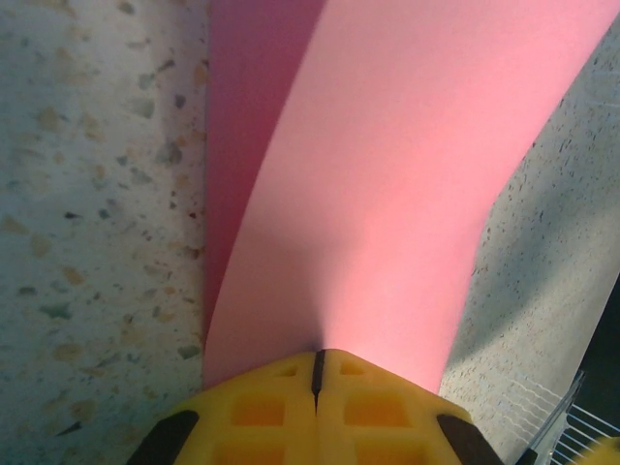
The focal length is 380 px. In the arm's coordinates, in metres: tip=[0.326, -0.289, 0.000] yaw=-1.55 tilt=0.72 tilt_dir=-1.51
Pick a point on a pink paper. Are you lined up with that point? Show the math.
Pink paper: at (388, 133)
Going straight down, the gripper lands at: (312, 368)
Error right in the picture ≈ 0.024 m
Error up in the picture ≈ 0.055 m
Picture right, in the arm's axes = (cos(yaw), sin(yaw)) = (cos(-1.55), sin(-1.55)) = (0.021, -1.000)
Picture up, in the arm's axes = (-sin(yaw), cos(yaw)) = (1.000, 0.021)
Move = error right × picture right + error up × picture up = 0.024 × (0.021, -1.000) + 0.055 × (1.000, 0.021) = (0.056, -0.023) m
New position = tip + move = (0.326, -0.289) + (0.056, -0.023) = (0.382, -0.312) m
Length of the move = √(0.056² + (-0.023)²) = 0.061 m
Lined up (within 0.02 m)? 0.061 ≥ 0.02, so no
